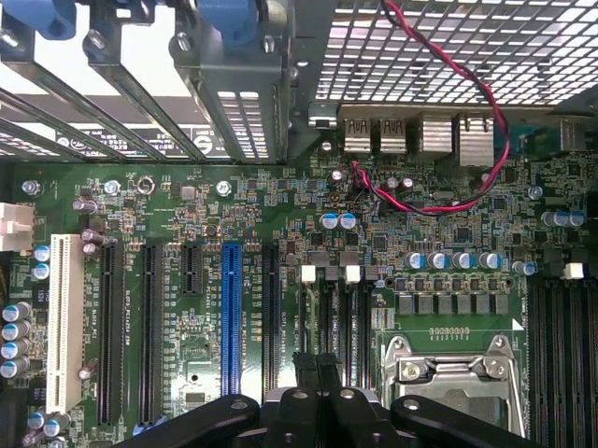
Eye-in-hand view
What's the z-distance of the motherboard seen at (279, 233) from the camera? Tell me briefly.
Around 7.7 inches.
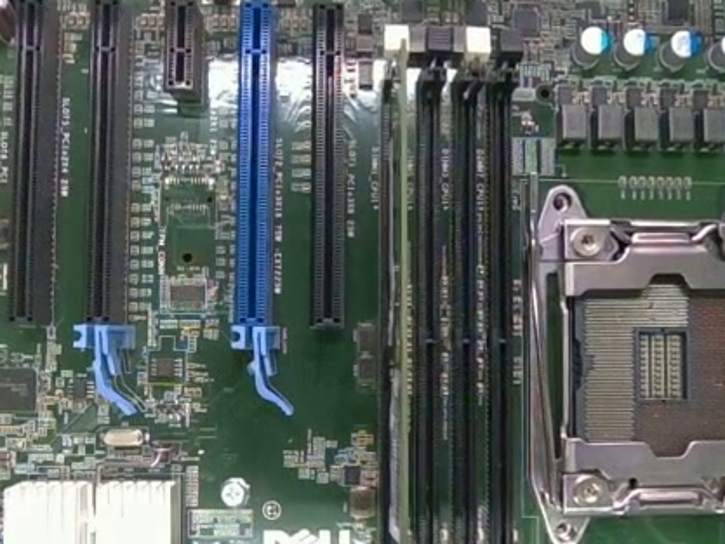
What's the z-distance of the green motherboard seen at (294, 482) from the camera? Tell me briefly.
Around 7.4 inches.
